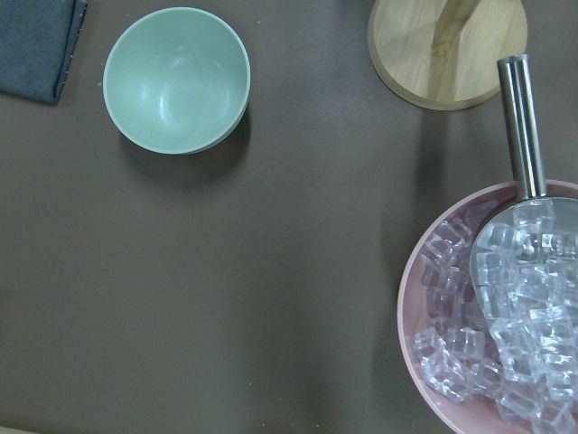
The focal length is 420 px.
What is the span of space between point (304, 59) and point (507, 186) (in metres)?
0.232

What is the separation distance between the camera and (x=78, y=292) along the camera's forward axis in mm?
419

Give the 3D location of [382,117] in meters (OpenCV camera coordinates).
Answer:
(0.090, -0.097, 0.409)

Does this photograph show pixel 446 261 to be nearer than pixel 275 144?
Yes

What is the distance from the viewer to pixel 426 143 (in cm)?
40.4

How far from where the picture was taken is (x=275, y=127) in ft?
1.369

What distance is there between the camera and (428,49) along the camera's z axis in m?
0.400

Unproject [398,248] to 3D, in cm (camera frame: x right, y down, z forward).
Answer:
(10.3, 3.1, 39.8)

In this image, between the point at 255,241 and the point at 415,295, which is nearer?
the point at 415,295

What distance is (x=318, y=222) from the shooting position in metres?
0.406

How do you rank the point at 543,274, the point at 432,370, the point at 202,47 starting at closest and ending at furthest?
the point at 543,274
the point at 432,370
the point at 202,47

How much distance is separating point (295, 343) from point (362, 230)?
125 millimetres

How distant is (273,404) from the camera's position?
39.5 cm

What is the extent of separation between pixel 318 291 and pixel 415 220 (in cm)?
11.6

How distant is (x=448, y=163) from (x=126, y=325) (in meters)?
0.351

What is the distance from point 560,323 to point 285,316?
224 millimetres

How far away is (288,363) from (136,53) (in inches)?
12.81

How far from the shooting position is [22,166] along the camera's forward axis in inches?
17.14

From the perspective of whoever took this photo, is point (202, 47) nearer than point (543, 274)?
No

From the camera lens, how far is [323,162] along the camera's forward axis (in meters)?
0.411

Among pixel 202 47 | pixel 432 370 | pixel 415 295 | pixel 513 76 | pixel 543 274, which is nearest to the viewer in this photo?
pixel 513 76

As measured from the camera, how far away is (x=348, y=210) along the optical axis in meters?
0.405

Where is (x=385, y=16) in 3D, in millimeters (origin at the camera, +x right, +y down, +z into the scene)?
(92, -193, 405)
